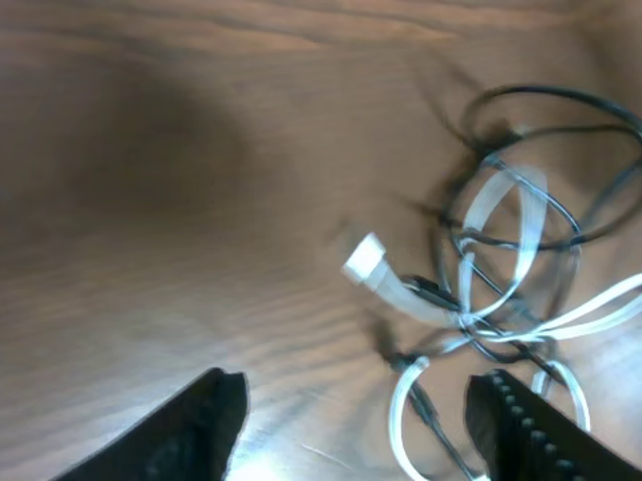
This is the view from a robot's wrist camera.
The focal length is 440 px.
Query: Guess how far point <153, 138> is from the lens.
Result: 0.212 m
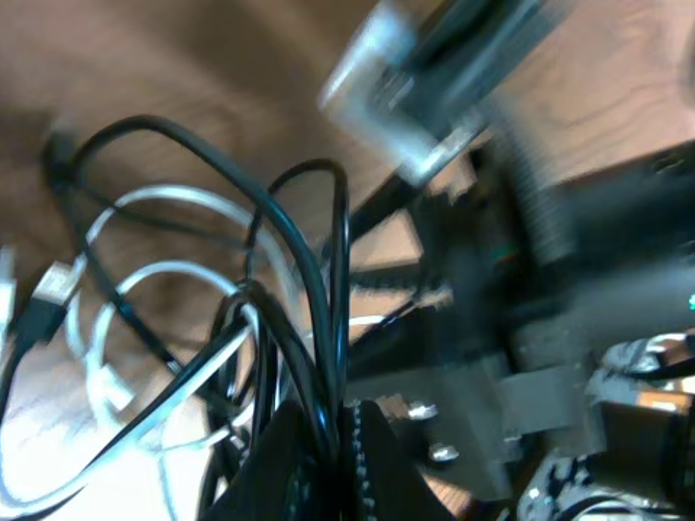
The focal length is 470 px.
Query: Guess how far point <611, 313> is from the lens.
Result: 0.136 m
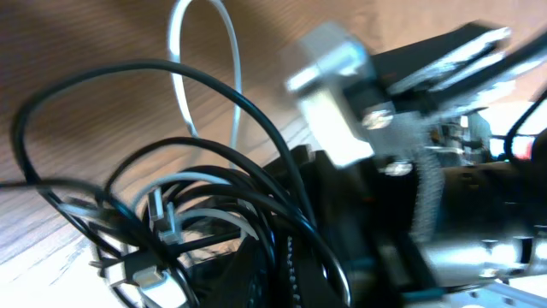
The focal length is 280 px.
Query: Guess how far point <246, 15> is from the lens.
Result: 0.321 m
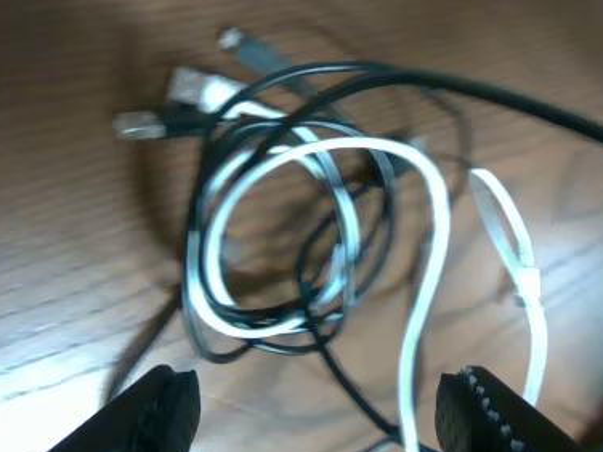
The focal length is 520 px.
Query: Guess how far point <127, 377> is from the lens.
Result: 0.189 m
